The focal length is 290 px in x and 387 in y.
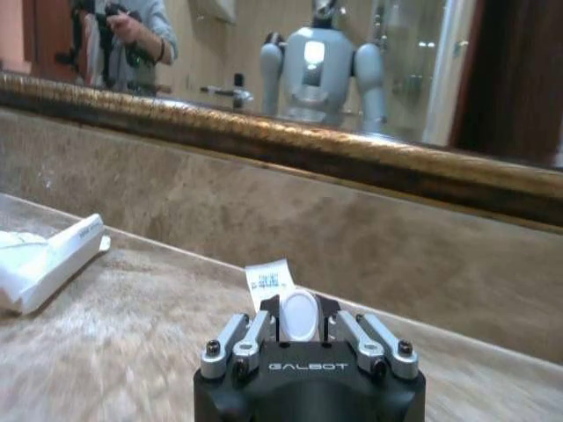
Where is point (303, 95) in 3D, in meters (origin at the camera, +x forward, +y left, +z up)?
(1.130, -0.085, 0.358)

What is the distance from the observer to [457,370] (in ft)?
1.037

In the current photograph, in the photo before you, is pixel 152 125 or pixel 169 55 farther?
pixel 169 55

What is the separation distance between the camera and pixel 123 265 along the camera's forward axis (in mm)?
400

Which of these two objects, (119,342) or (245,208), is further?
(245,208)

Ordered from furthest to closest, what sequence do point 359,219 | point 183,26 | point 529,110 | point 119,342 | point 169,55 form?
1. point 183,26
2. point 169,55
3. point 529,110
4. point 359,219
5. point 119,342

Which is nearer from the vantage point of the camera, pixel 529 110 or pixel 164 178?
pixel 164 178

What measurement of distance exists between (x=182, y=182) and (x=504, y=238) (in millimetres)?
448

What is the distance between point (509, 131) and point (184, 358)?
1294 mm

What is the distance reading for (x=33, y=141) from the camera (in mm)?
536

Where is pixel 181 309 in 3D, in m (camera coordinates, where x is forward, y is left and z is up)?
(0.336, 0.118, -0.081)

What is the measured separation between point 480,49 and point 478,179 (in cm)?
116.0

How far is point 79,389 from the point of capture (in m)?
0.225

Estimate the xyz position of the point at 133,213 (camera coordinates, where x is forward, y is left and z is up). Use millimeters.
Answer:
(494, 256, 4)

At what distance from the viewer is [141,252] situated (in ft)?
1.459

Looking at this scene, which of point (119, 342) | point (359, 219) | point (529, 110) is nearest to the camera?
point (119, 342)

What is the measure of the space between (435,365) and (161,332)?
11.70 inches

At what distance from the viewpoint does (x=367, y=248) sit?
1.292 ft

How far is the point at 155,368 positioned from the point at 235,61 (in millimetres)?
2650

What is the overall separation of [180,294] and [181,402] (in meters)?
0.149

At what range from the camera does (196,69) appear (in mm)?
2364

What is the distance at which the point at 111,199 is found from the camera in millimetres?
504

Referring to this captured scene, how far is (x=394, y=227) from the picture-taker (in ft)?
1.247
